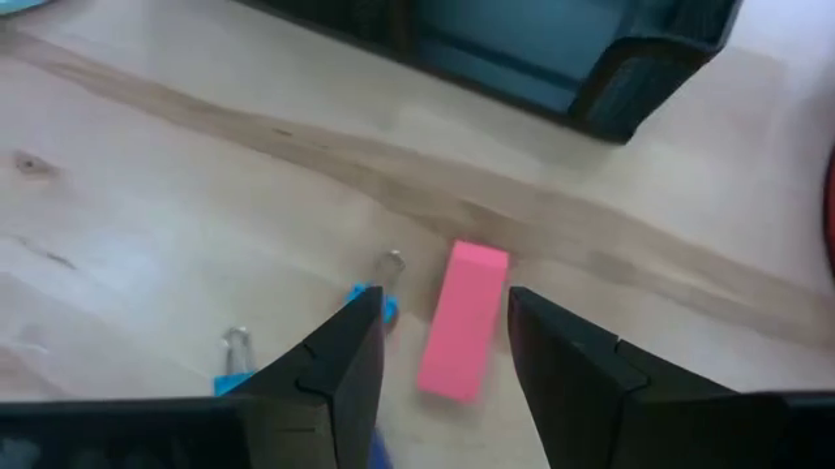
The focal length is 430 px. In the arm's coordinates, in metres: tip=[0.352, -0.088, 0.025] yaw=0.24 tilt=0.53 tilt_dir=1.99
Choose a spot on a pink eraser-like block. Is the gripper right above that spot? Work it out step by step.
Pink eraser-like block: at (457, 353)
Spot straight below the gripper: (459, 303)
Gap right in the picture ≈ -0.001 m
Gap up in the picture ≈ -0.015 m
Picture right, in the arm's axes = (cos(yaw), sin(yaw)) = (cos(0.24), sin(0.24)) = (0.971, 0.238)
Picture up, in the arm's axes = (-sin(yaw), cos(yaw)) = (-0.238, 0.971)
Move = gap right * picture right + gap up * picture up = -0.001 * (0.971, 0.238) + (-0.015) * (-0.238, 0.971) = (0.003, -0.015) m
New position = tip + move = (0.352, -0.088) + (0.003, -0.015) = (0.355, -0.103) m
Length of the move = sqrt(0.003^2 + (-0.015)^2) = 0.015 m
Lined up (within 0.02 m)? 0.015 < 0.02, so yes
